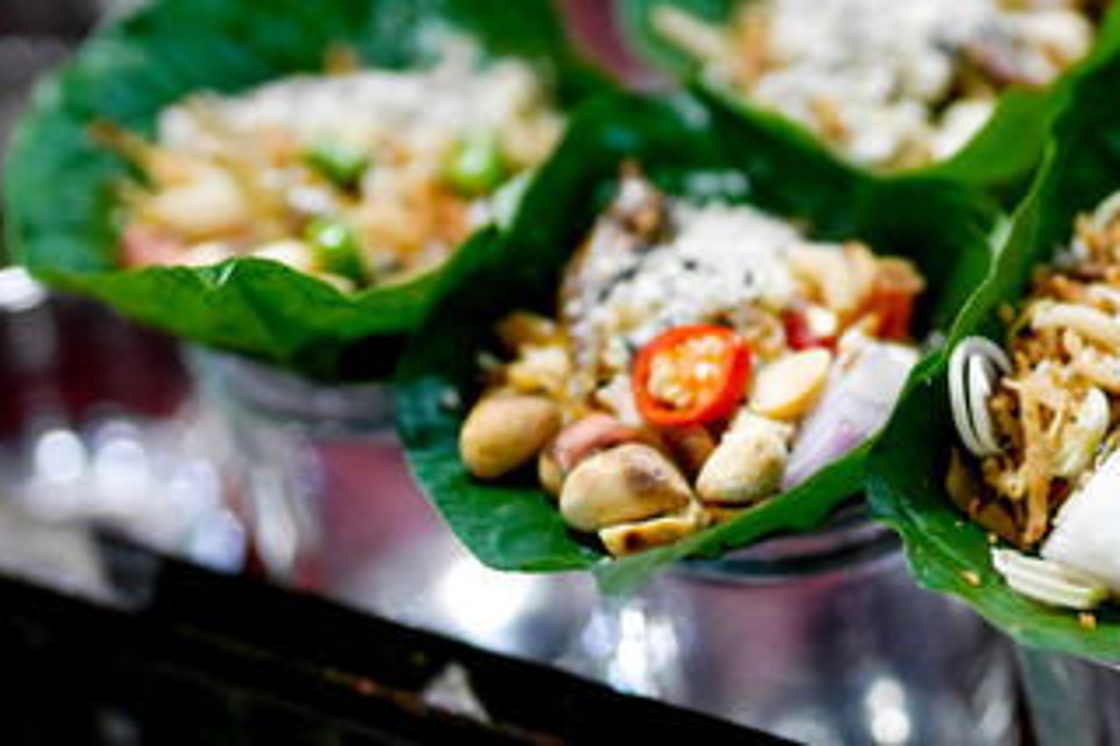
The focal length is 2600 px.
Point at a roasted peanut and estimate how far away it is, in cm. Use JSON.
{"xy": [621, 488], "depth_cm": 28.9}
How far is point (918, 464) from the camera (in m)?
0.293
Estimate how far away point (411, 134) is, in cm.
36.7
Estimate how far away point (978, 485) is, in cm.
29.4
